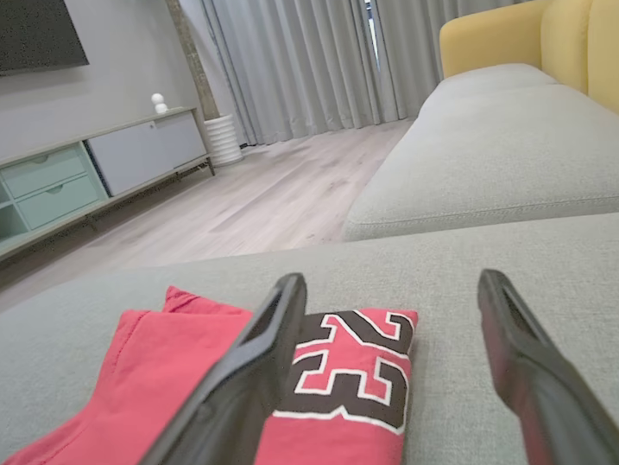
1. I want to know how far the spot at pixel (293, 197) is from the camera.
Around 2184 millimeters.
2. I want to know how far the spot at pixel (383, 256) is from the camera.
Around 422 millimeters.
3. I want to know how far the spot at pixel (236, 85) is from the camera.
Around 4122 millimeters.
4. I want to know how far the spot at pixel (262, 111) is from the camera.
Around 4136 millimeters.
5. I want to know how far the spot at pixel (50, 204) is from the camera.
Around 2216 millimeters.
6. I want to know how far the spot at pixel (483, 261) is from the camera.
Around 350 millimeters.
